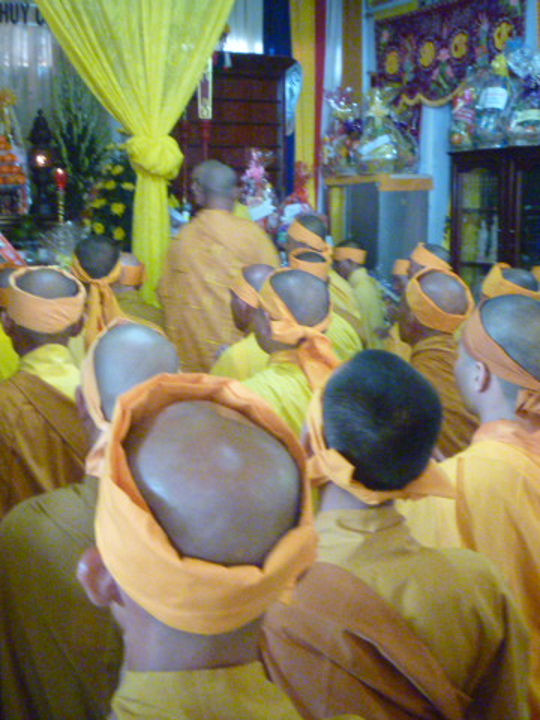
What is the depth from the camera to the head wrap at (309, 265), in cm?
405.0
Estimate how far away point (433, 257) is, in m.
4.25
